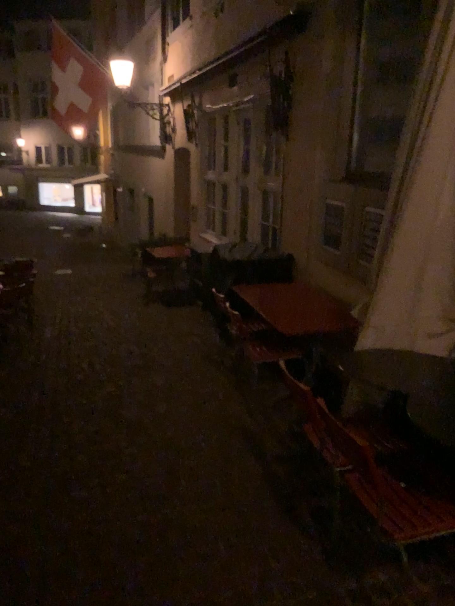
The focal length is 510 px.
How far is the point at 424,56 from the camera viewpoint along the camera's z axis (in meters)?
2.69

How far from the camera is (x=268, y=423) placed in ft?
11.6

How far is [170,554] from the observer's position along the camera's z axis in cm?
226

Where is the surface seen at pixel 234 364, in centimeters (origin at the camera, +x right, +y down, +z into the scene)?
(7, 62, 463)

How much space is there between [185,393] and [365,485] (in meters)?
2.30

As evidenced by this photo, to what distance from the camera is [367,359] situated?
8.23 ft

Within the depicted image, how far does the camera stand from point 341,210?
14.1ft

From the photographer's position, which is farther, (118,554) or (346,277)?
(346,277)

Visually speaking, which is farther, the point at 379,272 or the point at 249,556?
the point at 379,272

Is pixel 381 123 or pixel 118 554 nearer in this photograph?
pixel 118 554

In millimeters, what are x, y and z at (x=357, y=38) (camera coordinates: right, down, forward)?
(1077, -2123, 4180)

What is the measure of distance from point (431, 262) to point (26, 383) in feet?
11.2

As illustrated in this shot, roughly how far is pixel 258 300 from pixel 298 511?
210 centimetres

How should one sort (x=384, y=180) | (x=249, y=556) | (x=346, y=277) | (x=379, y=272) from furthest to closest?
(x=346, y=277) > (x=384, y=180) > (x=379, y=272) > (x=249, y=556)

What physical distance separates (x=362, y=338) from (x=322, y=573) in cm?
117

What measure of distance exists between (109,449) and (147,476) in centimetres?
43

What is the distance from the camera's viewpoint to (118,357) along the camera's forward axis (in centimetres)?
499

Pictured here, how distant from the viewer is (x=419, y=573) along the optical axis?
6.69 ft

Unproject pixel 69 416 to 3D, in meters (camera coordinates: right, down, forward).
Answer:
(-1.15, 0.88, 3.71)

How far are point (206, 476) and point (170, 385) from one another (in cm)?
145

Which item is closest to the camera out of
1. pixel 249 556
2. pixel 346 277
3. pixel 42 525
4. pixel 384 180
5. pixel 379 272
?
pixel 249 556

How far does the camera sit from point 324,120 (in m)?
4.84

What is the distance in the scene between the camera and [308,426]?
2.32 metres
